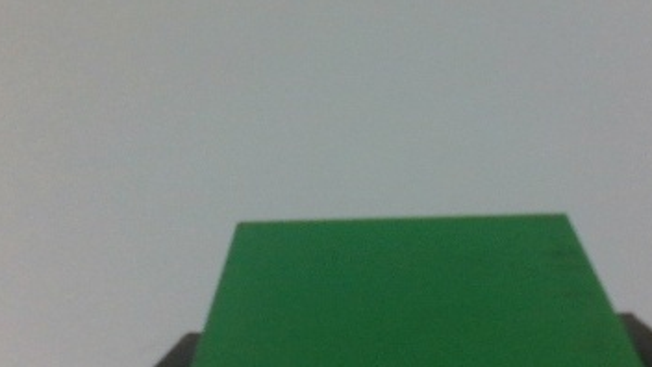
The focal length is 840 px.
Question: Which has more distance from the camera: the green cube at (421, 340) or the surface at (401, 139)?
Answer: The surface at (401, 139).

Question: Of the surface at (549, 364) and the surface at (13, 202), which sits deeper in the scene?
Answer: The surface at (13, 202).

Question: Of the two, the surface at (313, 264) and the surface at (369, 149), which is closest to the camera?
Answer: The surface at (313, 264).

